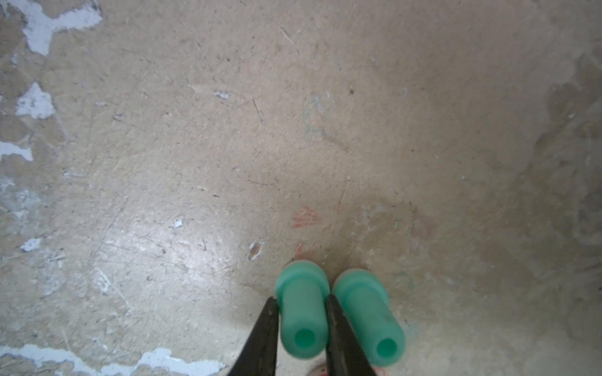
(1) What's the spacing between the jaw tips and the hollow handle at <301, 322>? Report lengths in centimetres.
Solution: The gap is 2.0 centimetres.
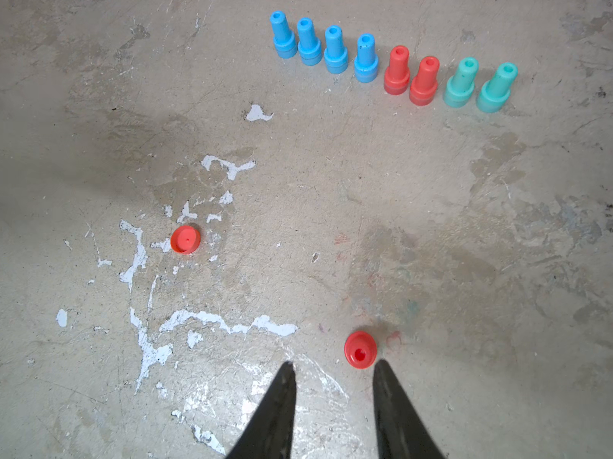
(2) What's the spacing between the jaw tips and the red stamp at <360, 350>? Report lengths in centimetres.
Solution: The gap is 10.2 centimetres.
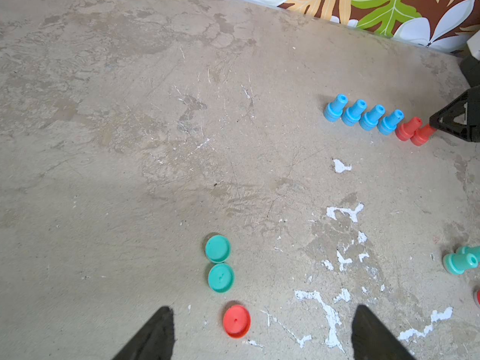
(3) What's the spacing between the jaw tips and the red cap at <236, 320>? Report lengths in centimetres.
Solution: The gap is 17.2 centimetres.
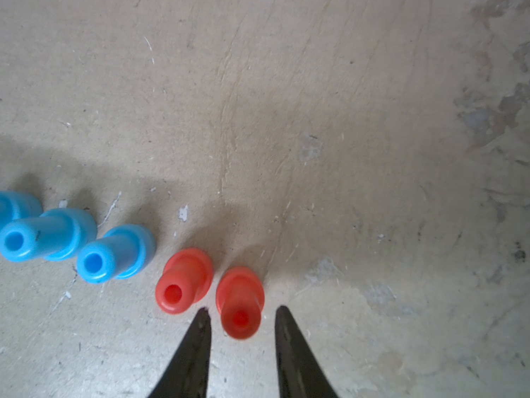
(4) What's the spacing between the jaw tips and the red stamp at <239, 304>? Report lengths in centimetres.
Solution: The gap is 0.7 centimetres.
